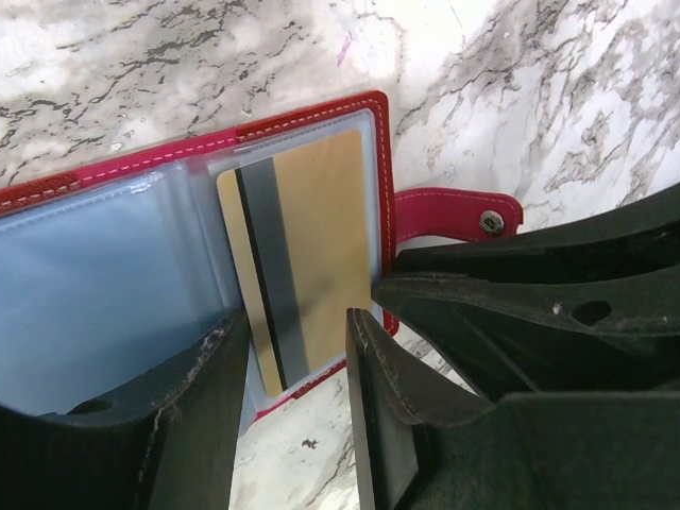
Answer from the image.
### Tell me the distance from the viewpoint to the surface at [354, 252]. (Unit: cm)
17.2 cm

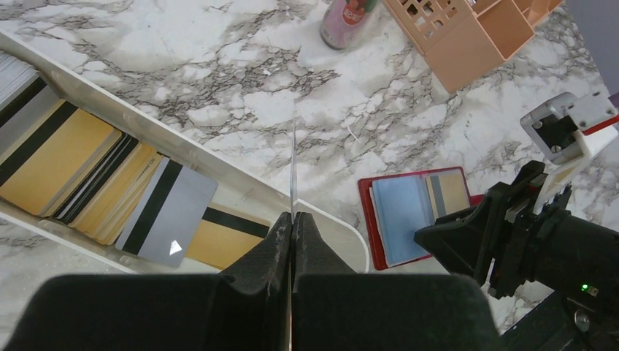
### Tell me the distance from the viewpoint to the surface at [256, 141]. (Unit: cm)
33.2 cm

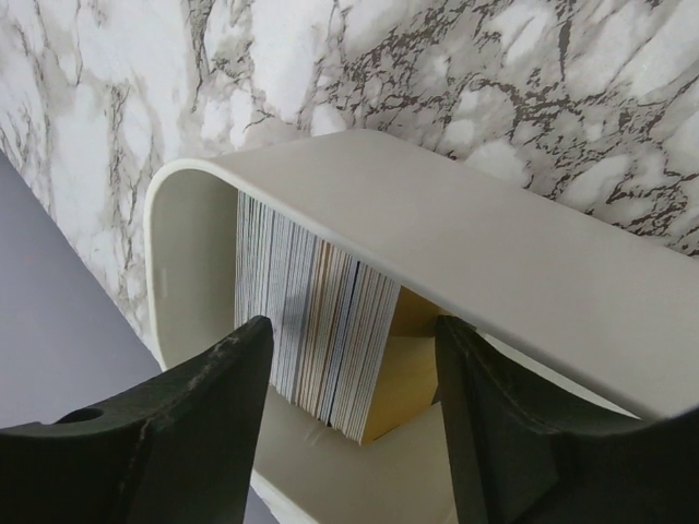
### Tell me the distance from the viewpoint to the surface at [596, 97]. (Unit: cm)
12.9 cm

